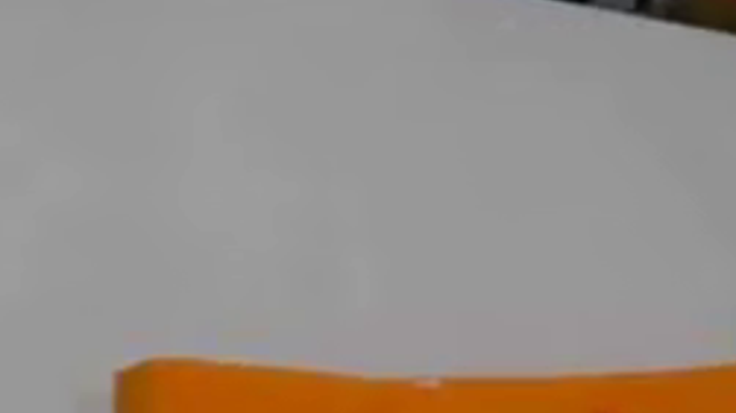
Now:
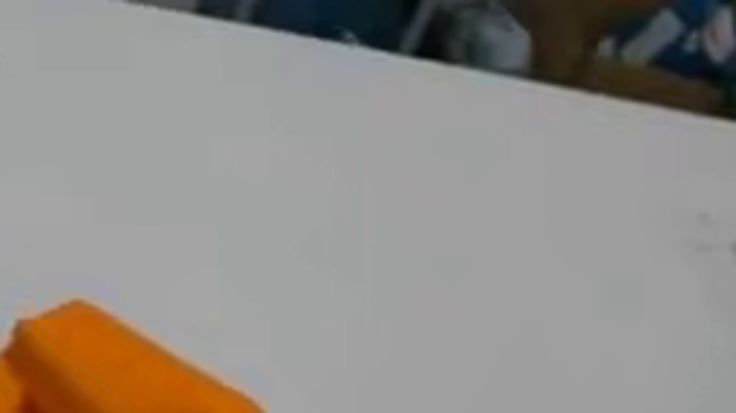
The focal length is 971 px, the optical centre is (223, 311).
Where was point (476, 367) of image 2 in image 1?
out of view
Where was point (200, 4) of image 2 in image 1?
hidden
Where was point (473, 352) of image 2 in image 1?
out of view
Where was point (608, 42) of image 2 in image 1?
out of view
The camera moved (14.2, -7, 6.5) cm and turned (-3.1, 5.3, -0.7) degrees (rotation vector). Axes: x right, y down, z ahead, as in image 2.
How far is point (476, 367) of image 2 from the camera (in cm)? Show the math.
Match in image 1: out of view, so can't triangulate
Estimated depth ~ 44.7 cm
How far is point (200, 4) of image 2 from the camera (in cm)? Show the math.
Match in image 1: hidden, so can't triangulate
Estimated depth ~ 169.3 cm
